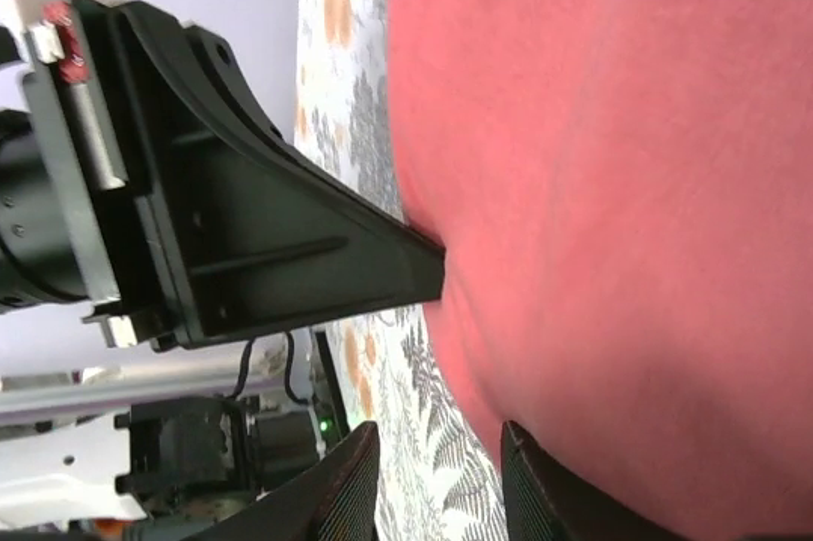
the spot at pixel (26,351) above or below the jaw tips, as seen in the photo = above
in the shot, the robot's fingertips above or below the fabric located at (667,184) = below
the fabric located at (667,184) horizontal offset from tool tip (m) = right 0.03
